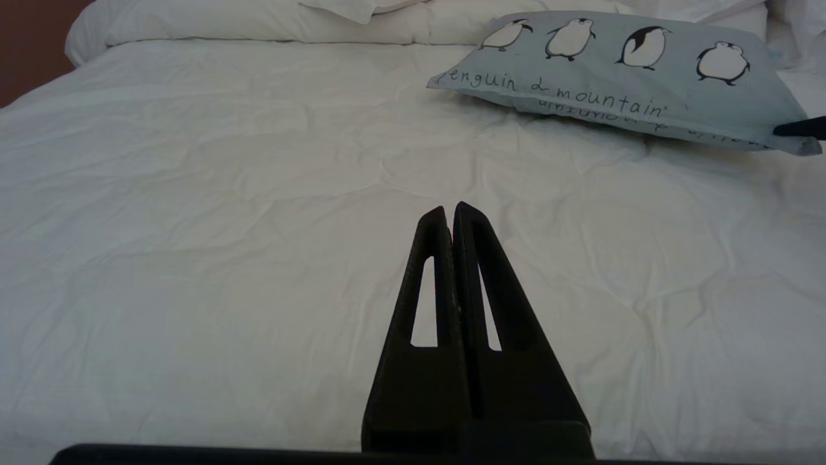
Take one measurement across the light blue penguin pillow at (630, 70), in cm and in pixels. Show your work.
True size ≈ 49.3 cm
Opposite edges: (478, 44), (795, 99)
Size in pixels = √((795 - 478)² + (99 - 44)²) = 322 px
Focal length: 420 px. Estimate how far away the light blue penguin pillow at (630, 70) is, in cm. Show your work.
Depth = focal length · true size / size in pixels = 420 · 49.3 / 322 = 64.3 cm
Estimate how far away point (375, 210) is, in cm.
52.8
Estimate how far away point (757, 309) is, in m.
0.45
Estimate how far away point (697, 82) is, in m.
0.64
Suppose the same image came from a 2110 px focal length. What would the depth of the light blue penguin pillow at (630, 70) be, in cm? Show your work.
Depth = focal length · true size / size in pixels = 2110 · 49.3 / 322 = 323.1 cm
